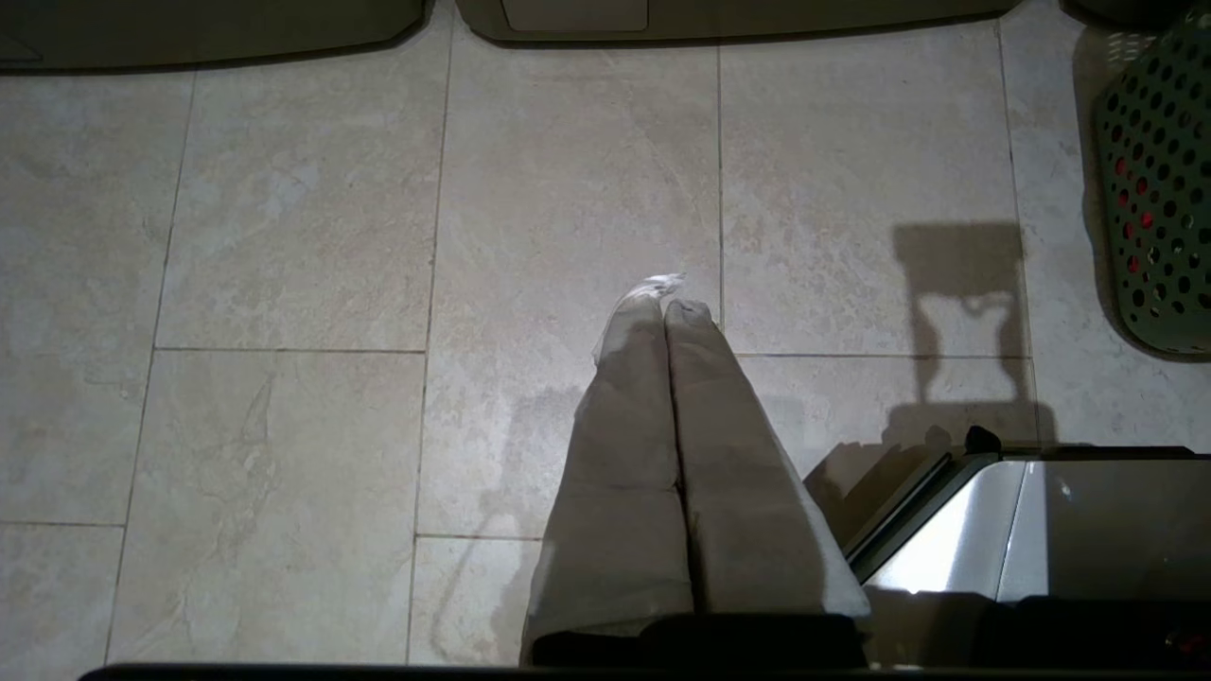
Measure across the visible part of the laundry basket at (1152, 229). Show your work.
Physical size: about 31.2 cm
Endpoints: (1152, 42), (1152, 351)
Apparent size = 351 - 42 = 309 px
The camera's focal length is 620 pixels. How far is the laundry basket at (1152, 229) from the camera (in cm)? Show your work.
Depth = focal length * physical size / apparent size = 620 * 31.2 / 309 = 62.6 cm
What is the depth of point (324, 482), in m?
0.687
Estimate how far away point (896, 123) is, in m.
0.724
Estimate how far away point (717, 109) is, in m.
0.740
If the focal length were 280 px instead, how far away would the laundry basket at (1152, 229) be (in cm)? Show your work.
Depth = focal length * physical size / apparent size = 280 * 31.2 / 309 = 28.3 cm
